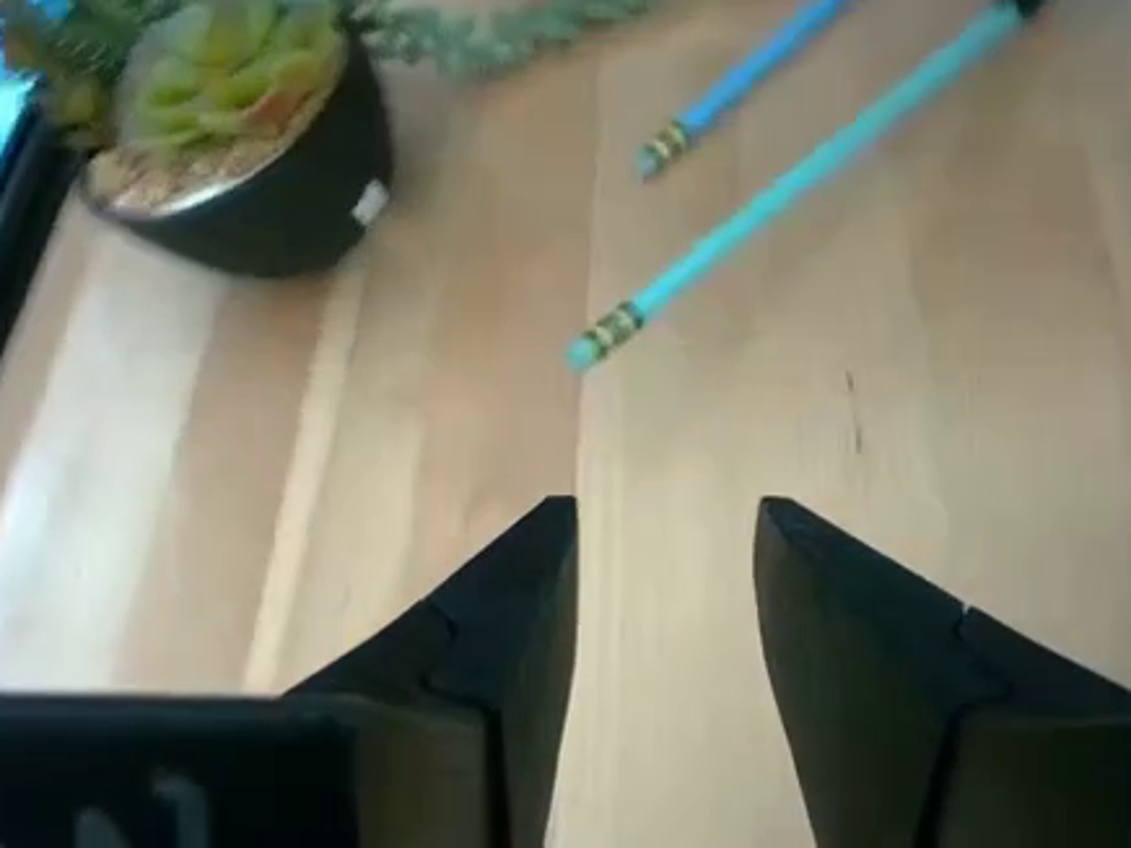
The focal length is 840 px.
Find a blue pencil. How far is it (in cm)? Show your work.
Pixel: (997, 19)
Edges: (570, 365), (1018, 7)
Size in pixels = √((1018 - 570)² + (365 - 7)²) = 573 px
Physical size ≈ 17.5 cm
Depth = focal length × physical size / size in pixels = 840 × 17.5 / 573 = 25.7 cm
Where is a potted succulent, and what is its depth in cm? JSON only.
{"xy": [198, 66], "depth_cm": 23.4}
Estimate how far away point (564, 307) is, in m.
0.257
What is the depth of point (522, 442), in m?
0.241
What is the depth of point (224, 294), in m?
0.305
